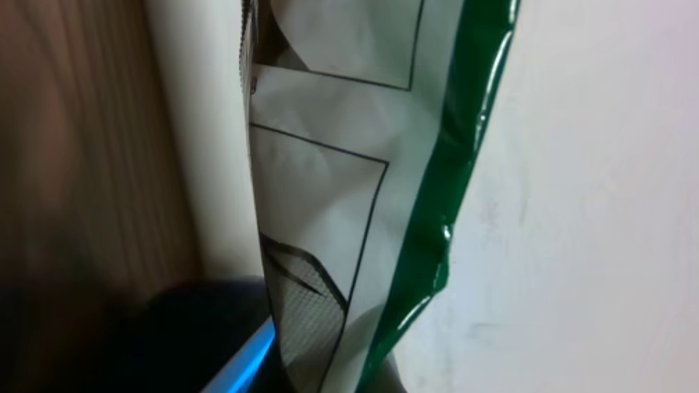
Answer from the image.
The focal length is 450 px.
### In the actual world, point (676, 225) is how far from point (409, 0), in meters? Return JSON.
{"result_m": 0.223}

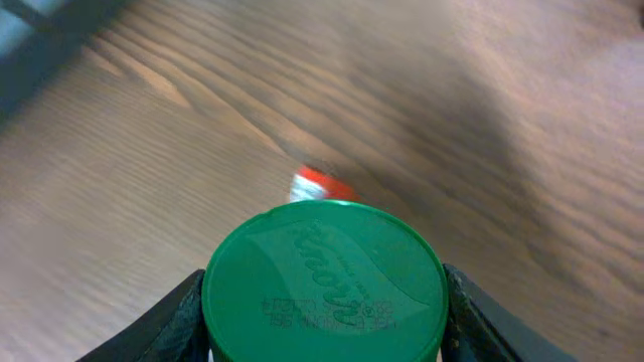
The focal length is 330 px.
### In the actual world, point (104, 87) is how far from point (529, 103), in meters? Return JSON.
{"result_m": 0.302}

